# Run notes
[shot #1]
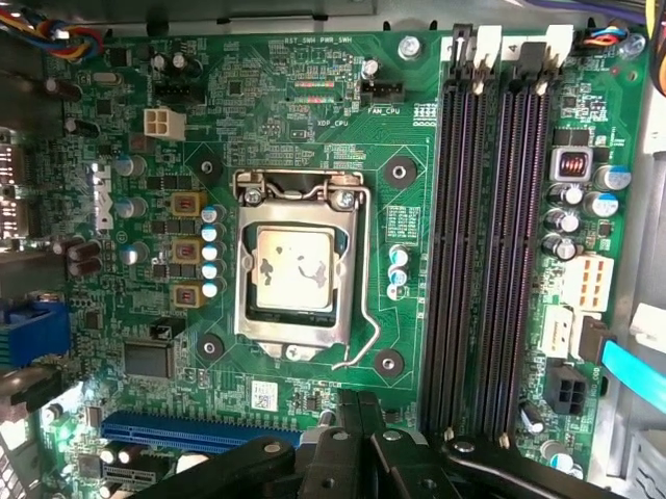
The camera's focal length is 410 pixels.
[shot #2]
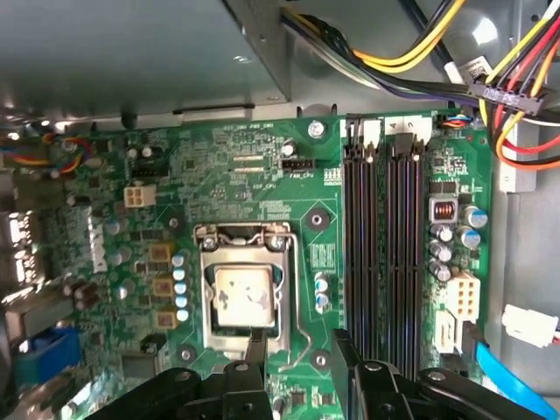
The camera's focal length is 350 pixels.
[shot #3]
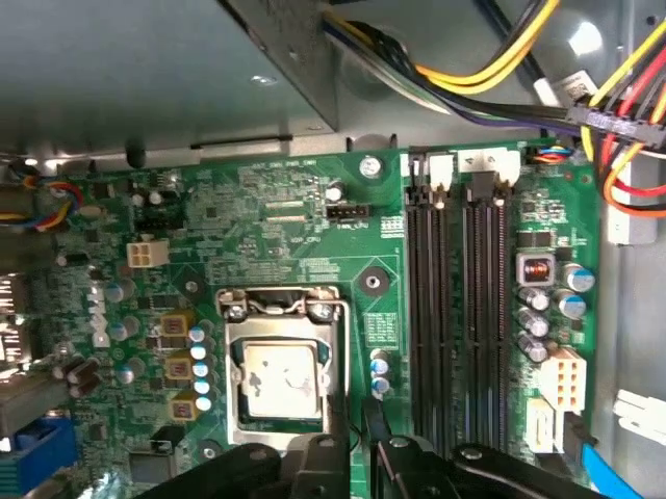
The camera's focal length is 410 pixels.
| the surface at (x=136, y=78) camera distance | 82 mm |
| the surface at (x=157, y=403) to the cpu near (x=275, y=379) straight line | 59 mm |
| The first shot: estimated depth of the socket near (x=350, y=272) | 152 mm |
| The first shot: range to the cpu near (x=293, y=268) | 153 mm |
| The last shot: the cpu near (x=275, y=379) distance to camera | 160 mm |
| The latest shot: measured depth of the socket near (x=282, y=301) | 160 mm |
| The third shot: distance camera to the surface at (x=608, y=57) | 142 mm |
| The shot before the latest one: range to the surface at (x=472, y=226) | 151 mm |
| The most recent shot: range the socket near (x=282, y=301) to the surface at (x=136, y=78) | 97 mm |
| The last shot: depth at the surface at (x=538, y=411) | 148 mm |
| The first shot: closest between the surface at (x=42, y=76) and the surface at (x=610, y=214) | The surface at (x=610, y=214) |
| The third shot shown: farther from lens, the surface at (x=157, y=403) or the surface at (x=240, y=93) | The surface at (x=157, y=403) |
